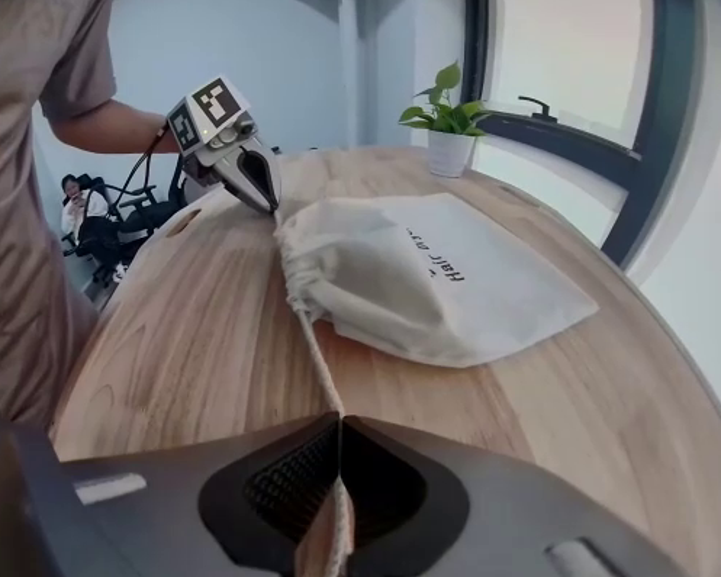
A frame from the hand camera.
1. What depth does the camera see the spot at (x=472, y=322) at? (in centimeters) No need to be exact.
~16 cm
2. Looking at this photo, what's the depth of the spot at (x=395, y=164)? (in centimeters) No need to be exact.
~56 cm
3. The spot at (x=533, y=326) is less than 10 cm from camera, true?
no
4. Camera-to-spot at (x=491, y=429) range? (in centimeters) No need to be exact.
~10 cm
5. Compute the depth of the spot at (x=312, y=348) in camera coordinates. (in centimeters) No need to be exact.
~15 cm
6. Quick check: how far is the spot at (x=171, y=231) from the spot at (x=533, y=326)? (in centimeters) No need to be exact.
~54 cm
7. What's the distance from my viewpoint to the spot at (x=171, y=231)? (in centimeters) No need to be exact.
~33 cm
